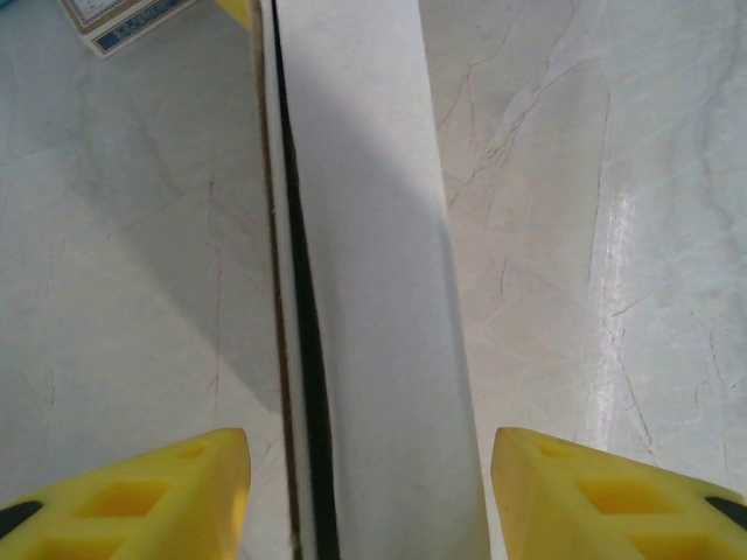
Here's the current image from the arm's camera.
Still short of the box seen at x=110, y=23 after the jaws advance 140 millimetres straight ahead? Yes
Compute the x-y correction (tool frame, no approach) needed to point the gripper at the box seen at x=110, y=23. Use mm. Reply in plain English. I'd say 132 millimetres to the left and 89 millimetres up.
